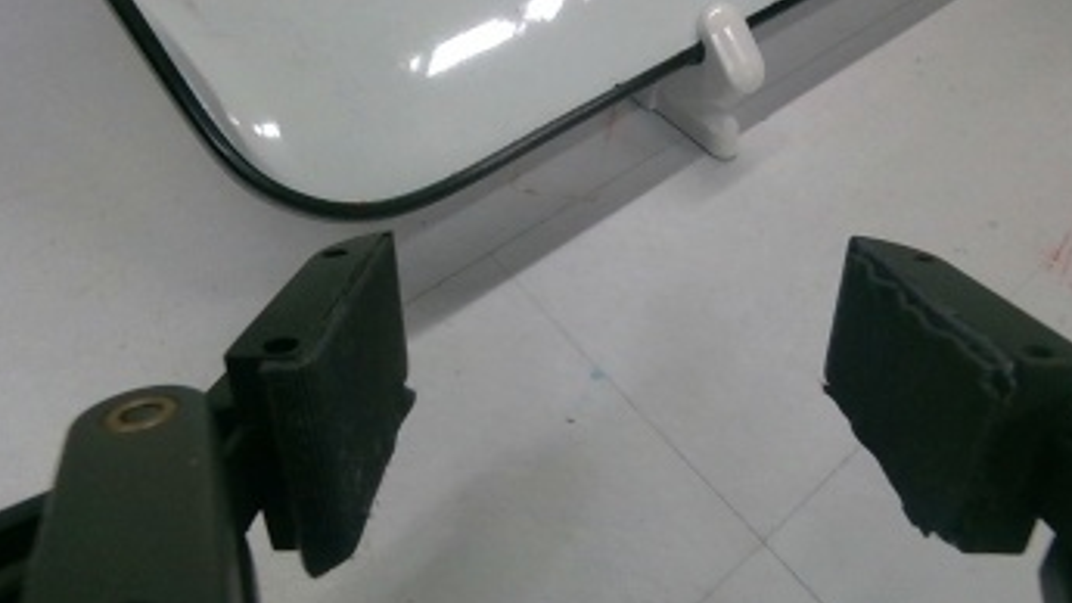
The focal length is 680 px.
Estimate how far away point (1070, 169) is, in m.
0.20
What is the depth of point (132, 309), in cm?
15.5
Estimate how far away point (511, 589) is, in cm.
12.8
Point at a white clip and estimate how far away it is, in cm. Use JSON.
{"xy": [694, 97], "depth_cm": 17.9}
